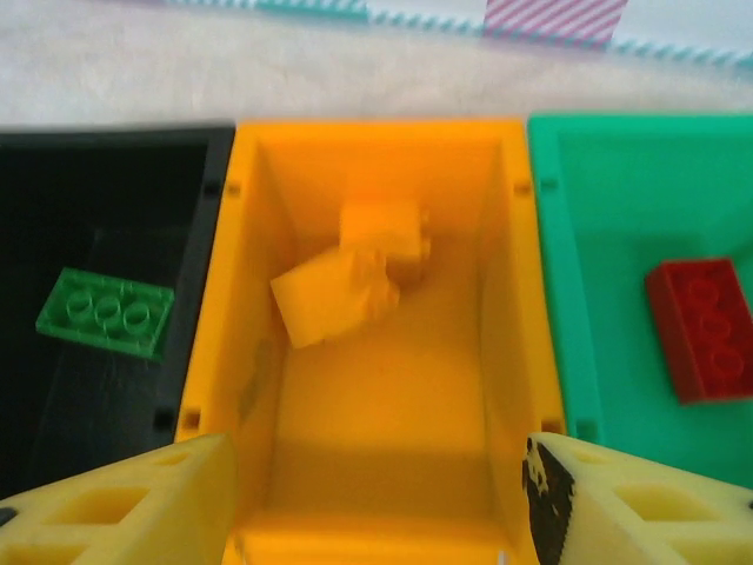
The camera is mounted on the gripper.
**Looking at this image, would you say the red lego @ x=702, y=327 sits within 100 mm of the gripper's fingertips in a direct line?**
no

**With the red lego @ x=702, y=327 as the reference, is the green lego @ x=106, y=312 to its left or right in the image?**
left

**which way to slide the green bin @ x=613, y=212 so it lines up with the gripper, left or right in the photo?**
left

